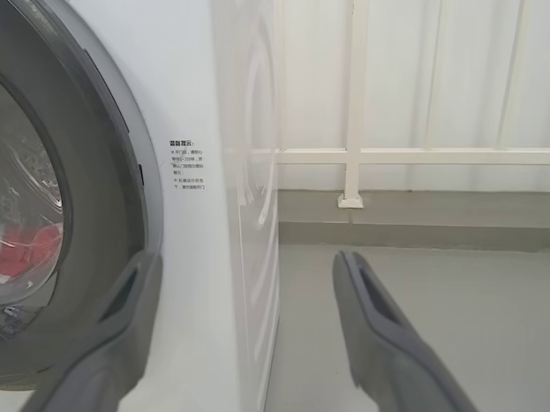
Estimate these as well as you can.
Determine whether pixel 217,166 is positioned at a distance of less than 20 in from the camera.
yes
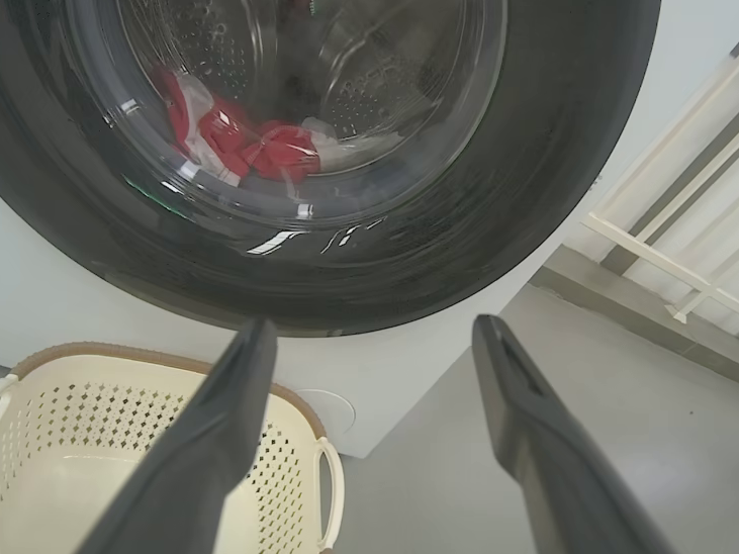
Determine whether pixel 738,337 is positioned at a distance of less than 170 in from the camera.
yes
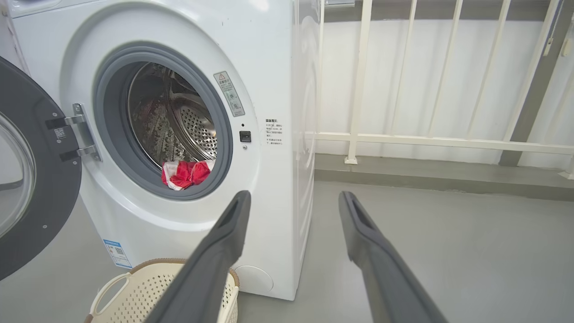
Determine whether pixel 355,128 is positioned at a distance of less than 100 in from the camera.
yes
